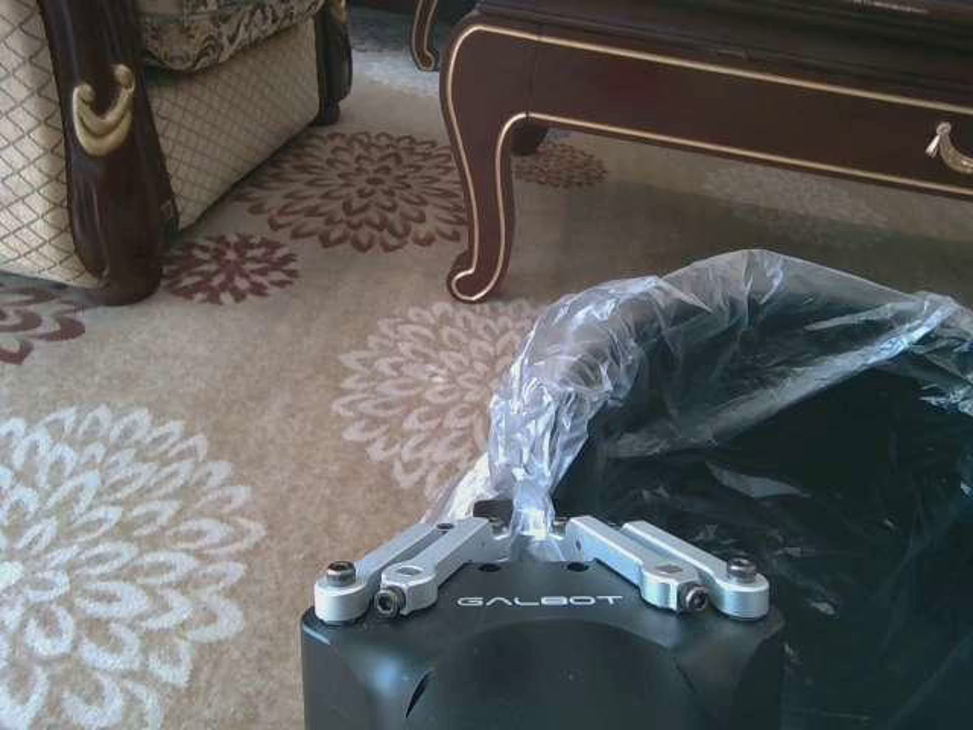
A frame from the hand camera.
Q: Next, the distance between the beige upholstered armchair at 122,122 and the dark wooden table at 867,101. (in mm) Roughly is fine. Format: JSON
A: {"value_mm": 925}
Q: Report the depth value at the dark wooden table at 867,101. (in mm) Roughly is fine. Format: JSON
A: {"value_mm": 717}
